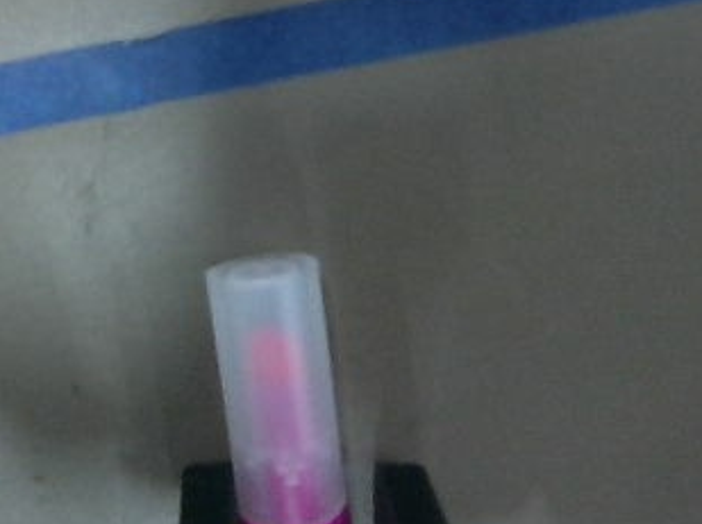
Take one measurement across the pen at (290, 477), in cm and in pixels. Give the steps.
Actual size ≈ 1.5 cm
Opposite edges: (236, 485), (342, 471)
Size in the image = √((342 − 236)² + (485 − 471)²) = 107 px
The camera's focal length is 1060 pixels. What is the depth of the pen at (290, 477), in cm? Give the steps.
Distance from the camera = focal length × actual size ÷ size in the image = 1060 × 1.5 ÷ 107 = 14.9 cm
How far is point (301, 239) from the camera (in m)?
0.157
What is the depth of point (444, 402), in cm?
16.0
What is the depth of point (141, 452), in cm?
16.5
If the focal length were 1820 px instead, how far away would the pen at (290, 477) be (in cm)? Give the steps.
Distance from the camera = focal length × actual size ÷ size in the image = 1820 × 1.5 ÷ 107 = 25.5 cm
